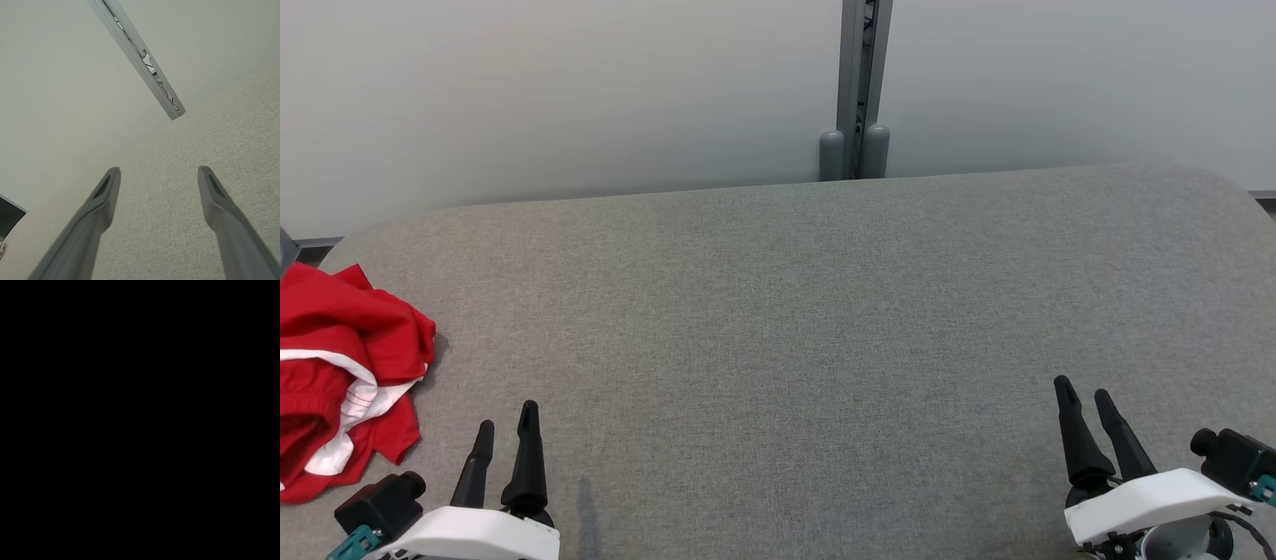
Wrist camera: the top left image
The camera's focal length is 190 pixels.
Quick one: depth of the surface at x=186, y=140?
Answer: Maybe 0.324 metres.
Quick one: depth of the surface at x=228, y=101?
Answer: Maybe 0.352 metres.
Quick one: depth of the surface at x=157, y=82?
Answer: Maybe 0.697 metres.
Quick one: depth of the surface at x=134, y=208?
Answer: Maybe 0.271 metres.
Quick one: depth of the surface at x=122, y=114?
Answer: Maybe 0.758 metres.
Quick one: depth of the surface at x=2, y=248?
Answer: Maybe 0.514 metres.
